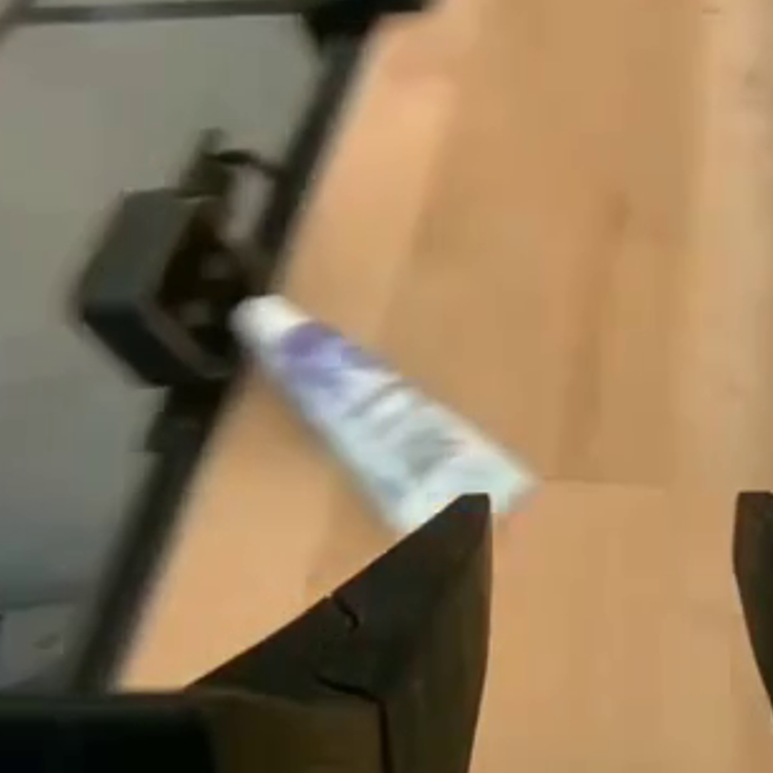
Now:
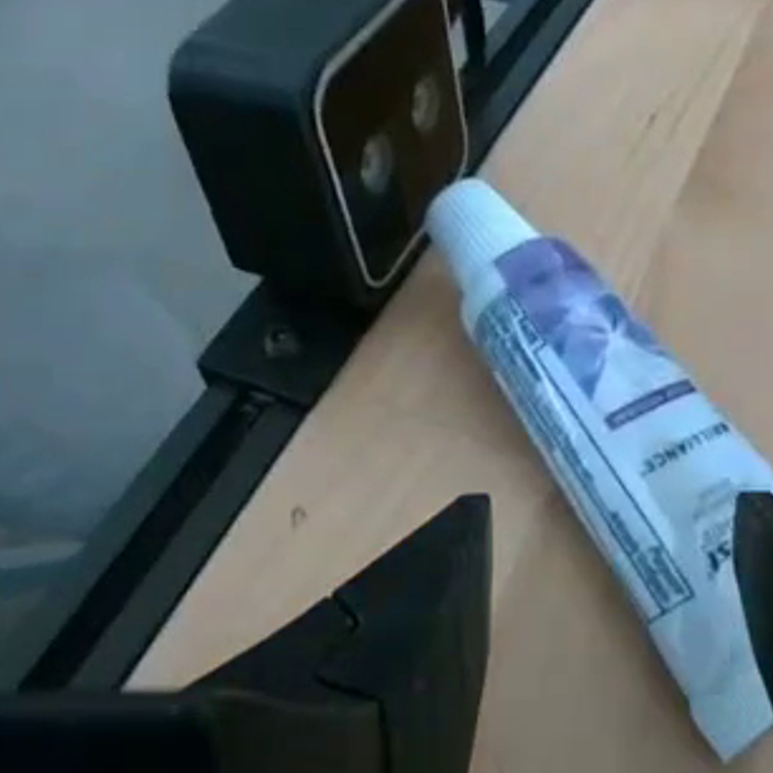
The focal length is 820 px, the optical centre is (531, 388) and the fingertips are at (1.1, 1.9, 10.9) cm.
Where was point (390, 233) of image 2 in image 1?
[220, 343]
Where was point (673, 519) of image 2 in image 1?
[395, 458]
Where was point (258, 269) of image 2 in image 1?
[156, 384]
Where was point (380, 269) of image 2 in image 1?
[222, 363]
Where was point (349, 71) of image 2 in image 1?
[168, 271]
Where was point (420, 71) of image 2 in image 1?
[208, 252]
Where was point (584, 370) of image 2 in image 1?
[340, 394]
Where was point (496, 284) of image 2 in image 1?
[281, 356]
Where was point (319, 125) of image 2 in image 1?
[159, 306]
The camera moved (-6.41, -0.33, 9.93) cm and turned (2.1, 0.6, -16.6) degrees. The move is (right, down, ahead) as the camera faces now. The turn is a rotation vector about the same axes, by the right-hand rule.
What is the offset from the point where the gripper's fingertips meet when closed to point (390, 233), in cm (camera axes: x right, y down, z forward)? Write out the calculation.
In image 1: (220, 343)
Lens distortion: small
With the camera's turn undone = (220, 343) rotated by (-2.1, -0.6, 16.6) degrees = (233, 284)
Parallax in x = 233 - 390 = -157 px
Pixels from centre = 233 - 531 = -298 px
Depth = (focal length * move right - pixels from centre * move ahead) / parallax = (820 * (-6.41) - (-298) * 9.93) / (-157) = (-5256.2 - (-2959.14)) / (-157) = -2297.06 / (-157) = 14.6 cm
Right of the camera = (x - centre x) * depth / focal length = (390 - 531) * 14.6 / 820 = -2.5 cm
Down from the camera = (y - centre y) * depth / focal length = (233 - 388) * 14.6 / 820 = -2.8 cm
From the fingertips = (right, down, depth) - fingertips = (-2.5, -2.8, 14.6) - (1.1, 1.9, 10.9) = (-3.6, -4.7, 3.7) cm
Is that point where the fingertips would close? no
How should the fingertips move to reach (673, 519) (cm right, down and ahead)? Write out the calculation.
In image 1: (395, 458)
Lens distortion: small
With the camera's turn undone = (395, 458) rotated by (-2.1, -0.6, 16.6) degrees = (367, 445)
Parallax in x = 367 - 673 = -306 px
Pixels from centre = 367 - 531 = -164 px
Depth = (focal length * move right - pixels from centre * move ahead) / parallax = (820 * (-6.41) - (-164) * 9.93) / (-306) = (-5256.2 - (-1628.52)) / (-306) = -3627.68 / (-306) = 11.9 cm
Right of the camera = (x - centre x) * depth / focal length = (673 - 531) * 11.9 / 820 = 2.1 cm
Down from the camera = (y - centre y) * depth / focal length = (519 - 388) * 11.9 / 820 = 1.9 cm
From the fingertips = (right, down, depth) - fingertips = (2.1, 1.9, 11.9) - (1.1, 1.9, 10.9) = (1.0, 0.0, 1.0) cm
Is that point where the fingertips would close? maybe
